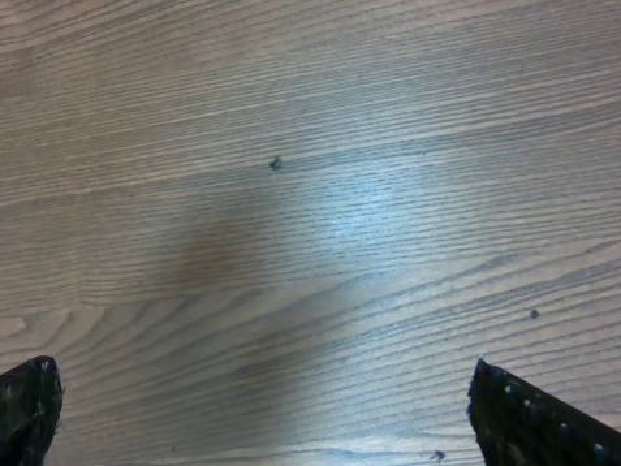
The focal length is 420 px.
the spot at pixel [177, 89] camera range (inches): 12.4
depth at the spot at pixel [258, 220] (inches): 12.4
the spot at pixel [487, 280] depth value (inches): 12.6
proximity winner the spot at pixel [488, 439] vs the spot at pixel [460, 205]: spot at pixel [488, 439]
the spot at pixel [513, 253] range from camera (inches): 12.6
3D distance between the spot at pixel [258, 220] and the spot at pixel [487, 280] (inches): 6.8
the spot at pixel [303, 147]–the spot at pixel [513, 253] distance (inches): 6.7
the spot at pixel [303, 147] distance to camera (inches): 12.5
